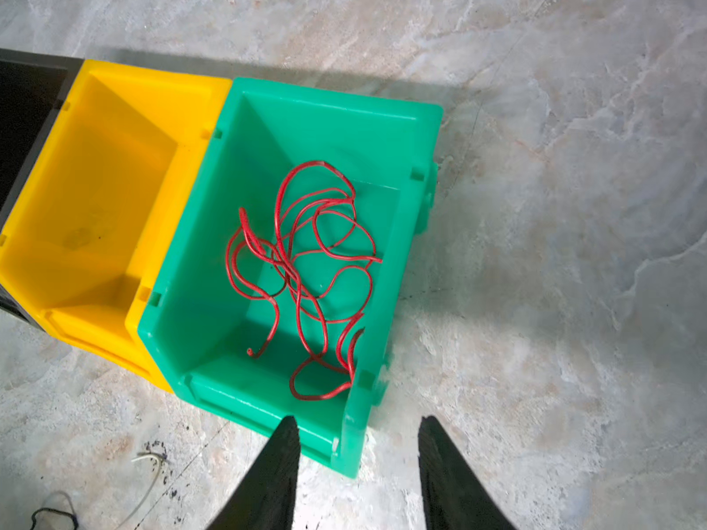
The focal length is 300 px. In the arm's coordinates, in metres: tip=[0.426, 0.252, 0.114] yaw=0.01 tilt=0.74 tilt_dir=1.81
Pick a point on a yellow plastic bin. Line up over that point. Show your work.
Yellow plastic bin: pixel (76, 257)
Going straight down, the gripper lands at: (367, 412)
Gap right in the picture ≈ -0.215 m
Gap up in the picture ≈ 0.082 m
Picture right, in the arm's axes = (cos(yaw), sin(yaw)) = (cos(0.01), sin(0.01)) = (1.000, 0.010)
Picture up, in the arm's axes = (-sin(yaw), cos(yaw)) = (-0.010, 1.000)
Move = gap right × picture right + gap up × picture up = -0.215 × (1.000, 0.010) + 0.082 × (-0.010, 1.000) = (-0.216, 0.080) m
New position = tip + move = (0.426, 0.252) + (-0.216, 0.080) = (0.210, 0.332) m
Length of the move = √((-0.216)² + 0.080²) = 0.230 m
Lined up before moving (within 0.02 m)? 0.230 ≥ 0.02, so no
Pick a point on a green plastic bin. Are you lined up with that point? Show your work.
Green plastic bin: pixel (283, 126)
Going straight down, the gripper lands at: (367, 412)
Gap right in the picture ≈ -0.054 m
Gap up in the picture ≈ 0.148 m
Picture right, in the arm's axes = (cos(yaw), sin(yaw)) = (cos(0.01), sin(0.01)) = (1.000, 0.010)
Picture up, in the arm's axes = (-sin(yaw), cos(yaw)) = (-0.010, 1.000)
Move = gap right × picture right + gap up × picture up = -0.054 × (1.000, 0.010) + 0.148 × (-0.010, 1.000) = (-0.055, 0.147) m
New position = tip + move = (0.426, 0.252) + (-0.055, 0.147) = (0.371, 0.399) m
Length of the move = √((-0.055)² + 0.147²) = 0.157 m
Lined up (within 0.02 m)? 0.157 ≥ 0.02, so no
